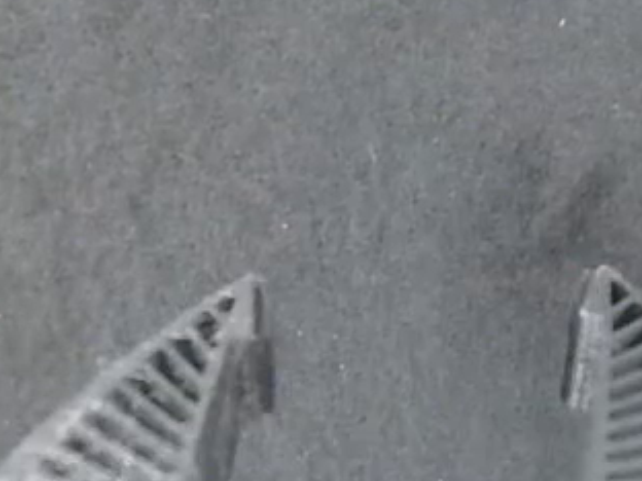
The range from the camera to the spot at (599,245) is 17.3 centimetres.
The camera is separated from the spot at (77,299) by 18.9 centimetres.
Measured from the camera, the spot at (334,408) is 17.6 centimetres away.
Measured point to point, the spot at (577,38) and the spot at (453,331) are 6.3 centimetres apart.
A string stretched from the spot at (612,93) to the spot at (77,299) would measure 11.3 centimetres.
